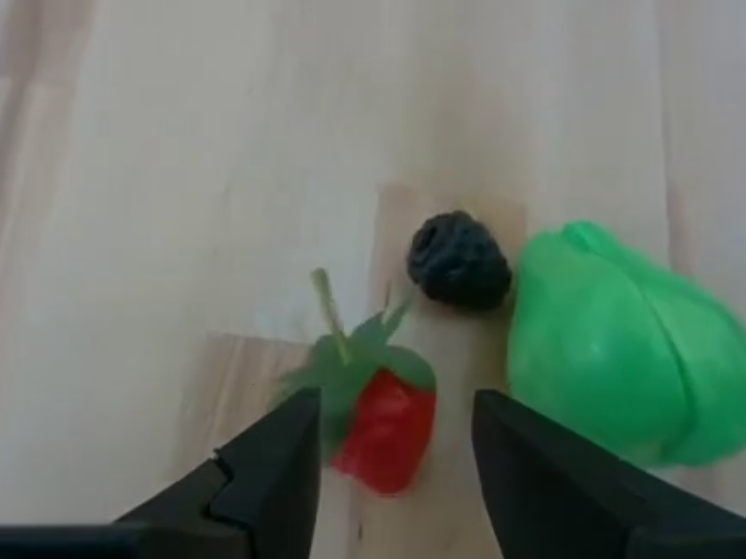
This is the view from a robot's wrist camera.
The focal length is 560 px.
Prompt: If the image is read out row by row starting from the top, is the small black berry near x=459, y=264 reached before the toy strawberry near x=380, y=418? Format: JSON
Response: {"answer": "yes"}

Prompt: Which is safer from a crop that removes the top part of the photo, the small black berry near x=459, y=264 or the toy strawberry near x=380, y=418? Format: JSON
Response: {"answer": "the toy strawberry"}

